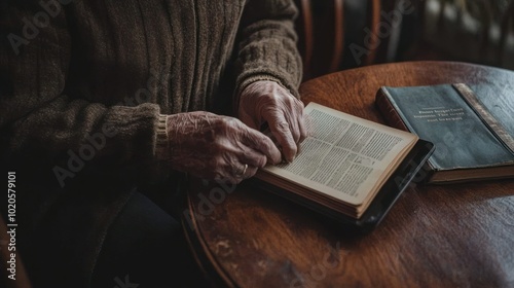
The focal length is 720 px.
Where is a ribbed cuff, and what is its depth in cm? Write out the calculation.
Location: (250, 82)
Endpoints: (233, 98), (276, 77)
Span in pixels = sqrt((276 - 233)^2 + (98 - 77)^2) = 48 px
Physical span ≈ 7.5 cm
Depth = focal length * physical span / span in pixels = 720 * 7.5 / 48 = 112.5 cm
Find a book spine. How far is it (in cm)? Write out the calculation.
Location: (399, 124)
Endpoints: (377, 92), (432, 182)
Span in pixels = sqrt((432 - 377)^2 + (182 - 92)^2) = 105 px
Physical span ≈ 16.6 cm
Depth = focal length * physical span / span in pixels = 720 * 16.6 / 105 = 113.8 cm
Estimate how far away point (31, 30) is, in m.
0.928
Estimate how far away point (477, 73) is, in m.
1.285
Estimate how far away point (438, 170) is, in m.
0.980
